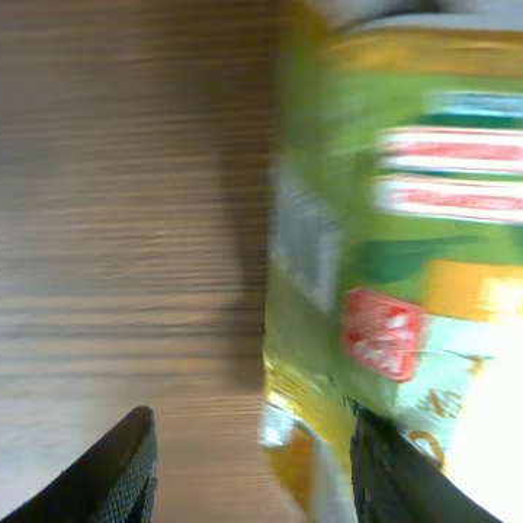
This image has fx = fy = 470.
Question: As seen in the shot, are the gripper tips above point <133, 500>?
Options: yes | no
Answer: yes

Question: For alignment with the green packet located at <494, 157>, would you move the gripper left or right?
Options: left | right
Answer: right

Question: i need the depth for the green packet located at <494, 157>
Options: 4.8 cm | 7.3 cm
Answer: 7.3 cm

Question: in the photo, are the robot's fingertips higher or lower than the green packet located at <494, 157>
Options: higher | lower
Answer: lower

